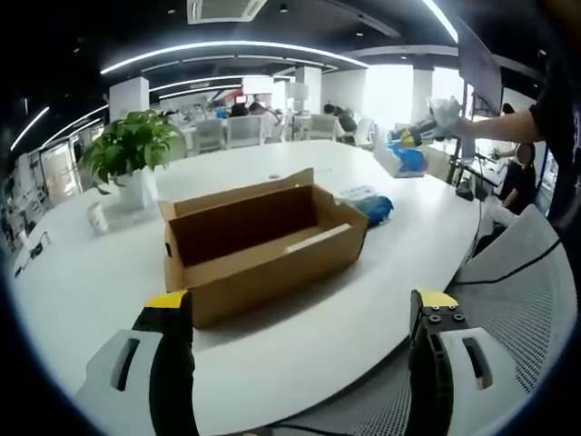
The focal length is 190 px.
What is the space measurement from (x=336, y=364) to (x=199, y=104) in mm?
7227

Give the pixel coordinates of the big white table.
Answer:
(82, 282)

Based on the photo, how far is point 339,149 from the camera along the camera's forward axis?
108.8cm

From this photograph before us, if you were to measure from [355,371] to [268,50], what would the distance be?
595.9 cm

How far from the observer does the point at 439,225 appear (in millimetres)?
418

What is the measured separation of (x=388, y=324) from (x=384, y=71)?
6254 millimetres

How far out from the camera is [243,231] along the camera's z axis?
34.5 cm

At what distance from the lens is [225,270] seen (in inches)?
11.75

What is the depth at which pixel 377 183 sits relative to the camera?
650 mm

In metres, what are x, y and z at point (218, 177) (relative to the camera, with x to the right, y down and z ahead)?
(-0.300, -0.124, 0.671)

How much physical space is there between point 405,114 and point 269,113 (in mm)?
3865

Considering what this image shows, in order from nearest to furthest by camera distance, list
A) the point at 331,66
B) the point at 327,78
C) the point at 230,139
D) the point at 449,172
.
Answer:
the point at 449,172, the point at 230,139, the point at 331,66, the point at 327,78

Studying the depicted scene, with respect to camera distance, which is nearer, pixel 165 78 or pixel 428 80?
pixel 428 80

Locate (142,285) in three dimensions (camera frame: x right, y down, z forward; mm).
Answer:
(-279, 134, 241)

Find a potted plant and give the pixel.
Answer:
(132, 154)

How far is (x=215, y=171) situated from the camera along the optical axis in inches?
29.03

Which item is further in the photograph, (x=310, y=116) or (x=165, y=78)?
(x=165, y=78)

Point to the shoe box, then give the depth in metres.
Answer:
[259, 241], 0.367 metres

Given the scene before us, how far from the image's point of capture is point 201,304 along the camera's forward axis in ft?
0.602

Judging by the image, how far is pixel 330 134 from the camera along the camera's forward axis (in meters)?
3.047
